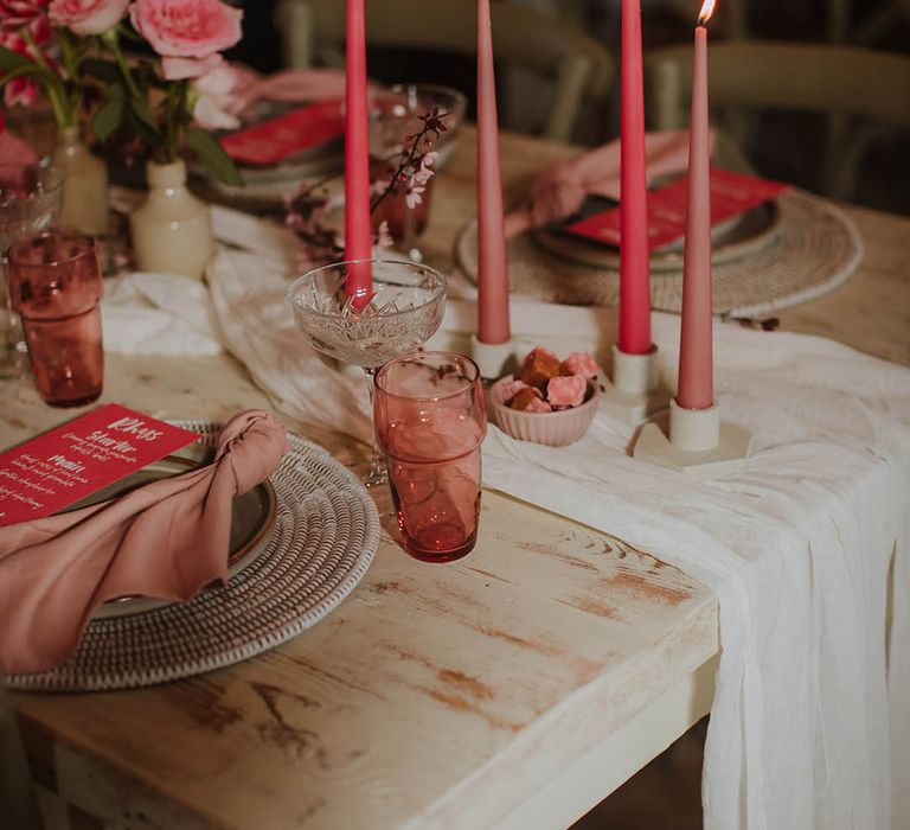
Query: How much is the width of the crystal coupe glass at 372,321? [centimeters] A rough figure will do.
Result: 10 cm.
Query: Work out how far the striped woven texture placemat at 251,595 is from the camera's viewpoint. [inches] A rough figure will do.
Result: 46 in.
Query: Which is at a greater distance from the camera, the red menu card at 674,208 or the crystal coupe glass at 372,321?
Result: The red menu card.
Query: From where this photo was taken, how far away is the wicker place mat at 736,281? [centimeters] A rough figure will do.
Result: 154 cm.
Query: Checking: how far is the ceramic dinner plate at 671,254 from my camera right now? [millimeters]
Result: 1544 mm.
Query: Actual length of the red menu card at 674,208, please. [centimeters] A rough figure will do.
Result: 19 cm.
